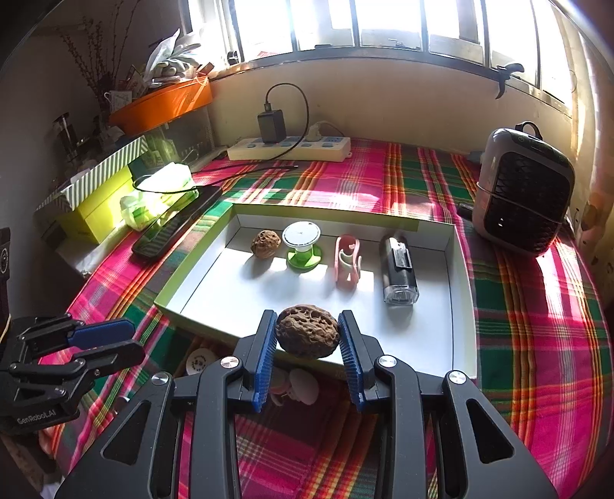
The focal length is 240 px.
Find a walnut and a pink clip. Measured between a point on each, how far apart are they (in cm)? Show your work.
Walnut: pixel (306, 329), depth ≈ 9.9 cm
Pink clip: pixel (348, 262), depth ≈ 20.6 cm
Gap across the image ≈ 4.7 cm
Depth gap = 20.6 - 9.9 = 10.7 cm
Straight-line distance = √(gap across the image² + depth gap²) = √(4.7² + 10.7²) = 11.7 cm
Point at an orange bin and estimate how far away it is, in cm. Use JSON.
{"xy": [165, 104], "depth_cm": 34.7}
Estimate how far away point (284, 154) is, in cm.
41.7
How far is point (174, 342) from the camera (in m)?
0.180
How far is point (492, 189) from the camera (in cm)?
17.7
